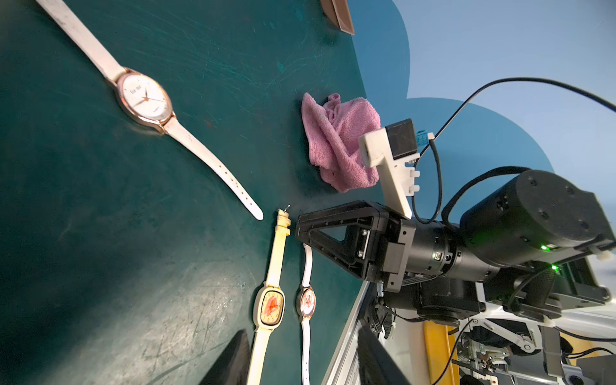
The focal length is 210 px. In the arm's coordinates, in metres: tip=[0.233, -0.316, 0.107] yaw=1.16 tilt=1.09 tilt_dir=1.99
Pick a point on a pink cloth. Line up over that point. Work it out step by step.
Pink cloth: pixel (338, 145)
Spot straight below the gripper: (196, 308)
Gap right in the picture ≈ 0.140 m
Gap up in the picture ≈ 0.167 m
Picture right, in the arm's axes = (cos(yaw), sin(yaw)) = (cos(1.16), sin(1.16)) = (0.399, 0.917)
Picture up, in the arm's axes = (-sin(yaw), cos(yaw)) = (-0.917, 0.399)
Move = gap right × picture right + gap up × picture up = 0.140 × (0.399, 0.917) + 0.167 × (-0.917, 0.399) = (-0.097, 0.195) m
Target = tip + move = (0.233, -0.316) + (-0.097, 0.195) = (0.136, -0.121) m
Distance to move = √((-0.097)² + 0.195²) = 0.218 m
Lined up before moving (within 0.02 m)? 0.218 ≥ 0.02, so no
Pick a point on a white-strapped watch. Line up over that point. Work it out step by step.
White-strapped watch: pixel (144, 100)
Spot straight below the gripper: (196, 308)
Gap right in the picture ≈ -0.053 m
Gap up in the picture ≈ 0.121 m
Picture right, in the arm's axes = (cos(yaw), sin(yaw)) = (cos(1.16), sin(1.16)) = (0.399, 0.917)
Picture up, in the arm's axes = (-sin(yaw), cos(yaw)) = (-0.917, 0.399)
Move = gap right × picture right + gap up × picture up = -0.053 × (0.399, 0.917) + 0.121 × (-0.917, 0.399) = (-0.132, 0.000) m
Target = tip + move = (0.233, -0.316) + (-0.132, 0.000) = (0.101, -0.316) m
Distance to move = √((-0.132)² + 0.000²) = 0.132 m
Lined up before moving (within 0.02 m)? 0.132 ≥ 0.02, so no
